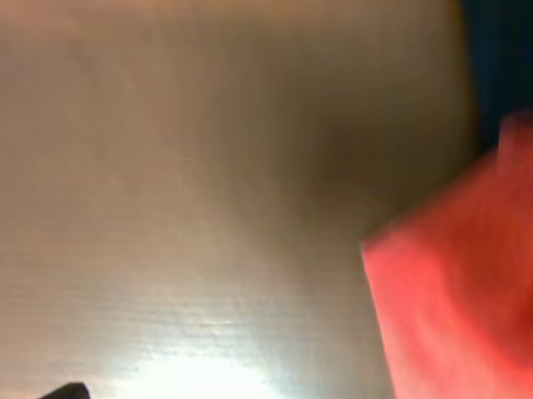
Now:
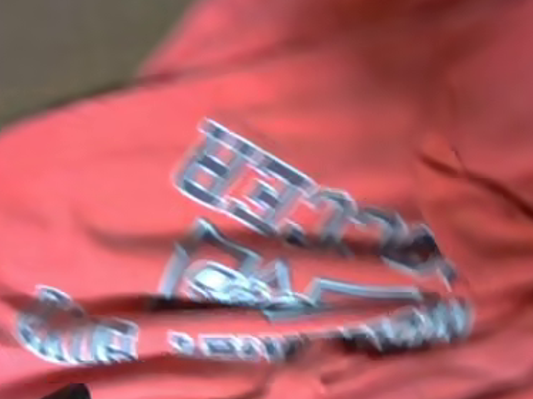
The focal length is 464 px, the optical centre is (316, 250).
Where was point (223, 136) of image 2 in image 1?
out of view
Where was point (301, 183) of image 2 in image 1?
out of view
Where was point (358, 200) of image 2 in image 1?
out of view
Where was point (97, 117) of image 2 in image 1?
out of view
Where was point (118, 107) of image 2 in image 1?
out of view
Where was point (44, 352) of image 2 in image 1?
out of view
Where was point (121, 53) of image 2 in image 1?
out of view
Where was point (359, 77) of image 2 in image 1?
out of view
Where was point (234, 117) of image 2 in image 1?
out of view
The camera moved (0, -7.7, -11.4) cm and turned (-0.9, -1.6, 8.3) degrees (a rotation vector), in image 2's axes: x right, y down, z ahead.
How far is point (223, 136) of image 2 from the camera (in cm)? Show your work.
In image 1: out of view, so can't triangulate
Depth ≈ 29.5 cm
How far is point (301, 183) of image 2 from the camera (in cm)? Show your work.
In image 1: out of view, so can't triangulate
Depth ≈ 28.6 cm
